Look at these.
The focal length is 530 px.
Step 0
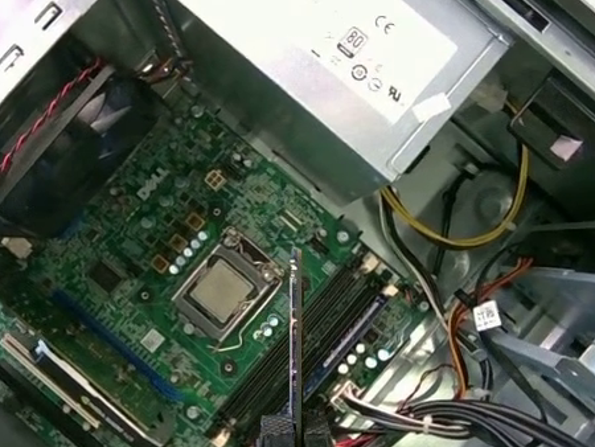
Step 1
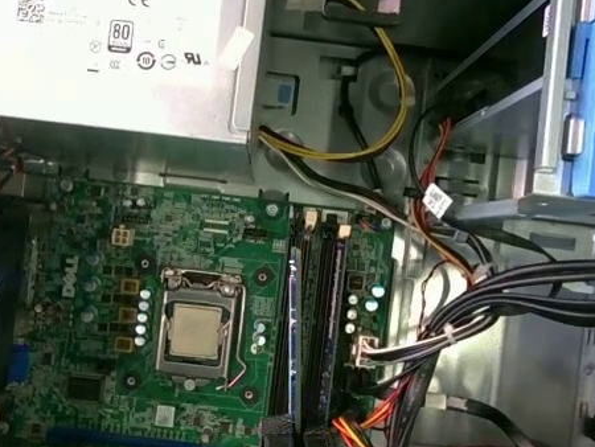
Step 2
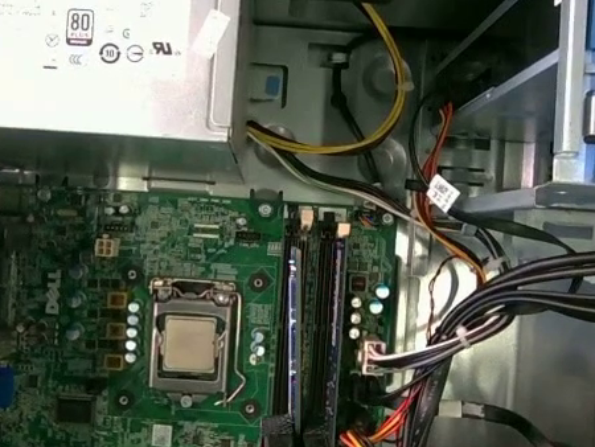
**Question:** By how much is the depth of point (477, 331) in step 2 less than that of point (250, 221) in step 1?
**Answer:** 0.080m

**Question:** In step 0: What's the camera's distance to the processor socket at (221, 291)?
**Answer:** Roughly 0.348m

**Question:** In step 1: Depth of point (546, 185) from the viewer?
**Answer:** Roughly 0.196m

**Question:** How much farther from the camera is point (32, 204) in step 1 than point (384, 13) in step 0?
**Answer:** 0.081m

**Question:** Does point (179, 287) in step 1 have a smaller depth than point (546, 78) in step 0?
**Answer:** No

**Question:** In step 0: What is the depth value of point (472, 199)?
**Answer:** Roughly 0.378m

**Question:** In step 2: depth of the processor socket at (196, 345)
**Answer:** Roughly 0.300m

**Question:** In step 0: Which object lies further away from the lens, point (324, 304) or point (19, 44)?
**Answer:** Point (324, 304)

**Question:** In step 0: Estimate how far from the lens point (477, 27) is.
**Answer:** Roughly 0.226m

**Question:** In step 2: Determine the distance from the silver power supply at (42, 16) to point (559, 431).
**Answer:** Roughly 0.361m

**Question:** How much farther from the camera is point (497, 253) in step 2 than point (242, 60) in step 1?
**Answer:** 0.082m

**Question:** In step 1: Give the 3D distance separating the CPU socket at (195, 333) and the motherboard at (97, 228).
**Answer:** Roughly 0.091m

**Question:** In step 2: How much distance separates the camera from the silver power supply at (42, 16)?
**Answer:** Roughly 0.166m

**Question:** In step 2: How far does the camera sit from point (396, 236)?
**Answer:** Roughly 0.317m

